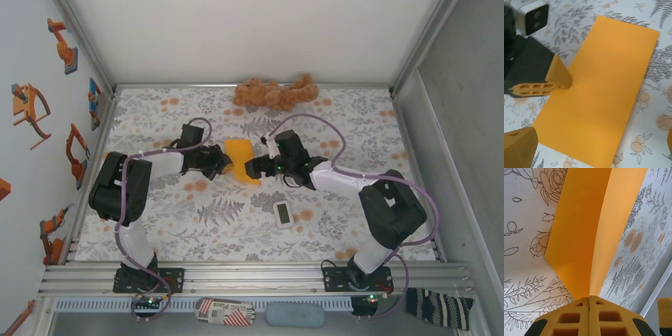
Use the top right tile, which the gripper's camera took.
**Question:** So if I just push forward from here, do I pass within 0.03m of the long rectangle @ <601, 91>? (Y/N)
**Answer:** Y.

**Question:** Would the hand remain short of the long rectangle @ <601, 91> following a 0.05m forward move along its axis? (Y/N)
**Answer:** Y.

